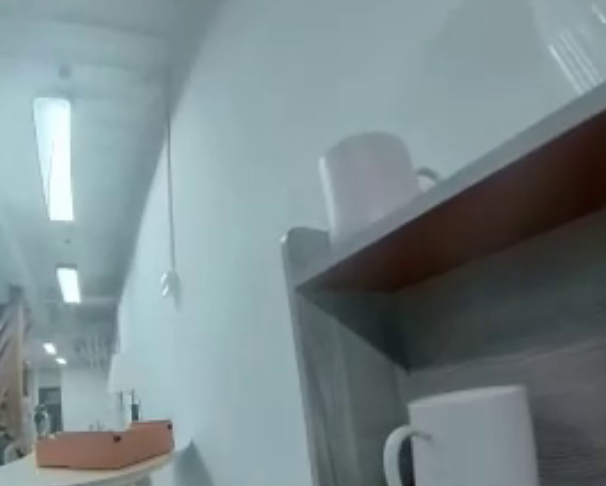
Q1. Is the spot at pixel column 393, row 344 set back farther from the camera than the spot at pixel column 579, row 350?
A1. yes

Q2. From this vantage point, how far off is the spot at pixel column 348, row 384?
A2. ~0.30 meters

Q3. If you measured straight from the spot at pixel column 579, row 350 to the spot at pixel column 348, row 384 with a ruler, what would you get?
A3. ~0.20 meters

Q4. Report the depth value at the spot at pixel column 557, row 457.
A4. ~0.20 meters

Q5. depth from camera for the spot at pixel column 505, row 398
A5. ~0.18 meters

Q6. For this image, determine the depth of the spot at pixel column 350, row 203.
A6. ~0.29 meters

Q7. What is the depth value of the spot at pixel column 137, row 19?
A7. ~1.61 meters

